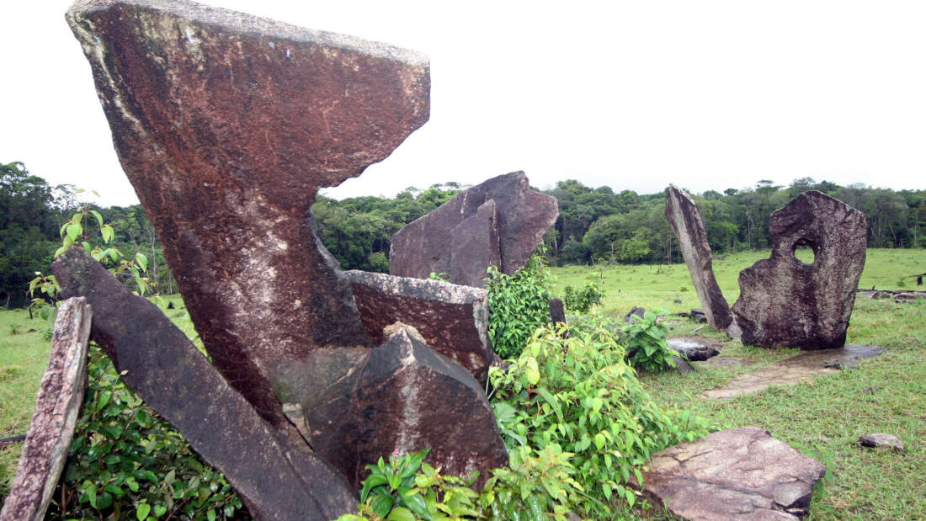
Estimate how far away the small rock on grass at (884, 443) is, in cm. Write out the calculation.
Endpoints: (858, 438), (903, 444)
True size: about 36.8 cm
Size in the image = sqrt((903 - 858)^2 + (444 - 438)^2) = 45 px
Focal length: about 490 px
Distance from the camera = focal length * true size / size in the image = 490 * 36.8 / 45 = 400.7 cm
